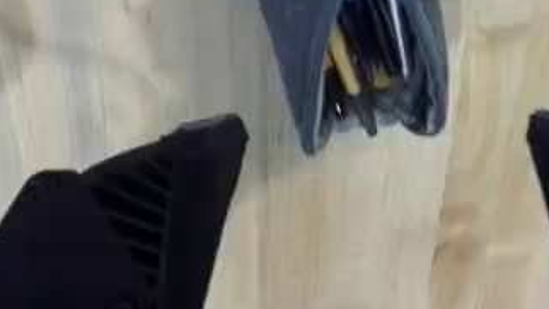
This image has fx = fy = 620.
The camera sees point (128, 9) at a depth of 15 inches.
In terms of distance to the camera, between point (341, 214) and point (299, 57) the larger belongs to point (341, 214).
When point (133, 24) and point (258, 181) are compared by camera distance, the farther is point (258, 181).
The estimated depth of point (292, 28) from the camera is 13 inches.
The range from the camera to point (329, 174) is 18 inches.
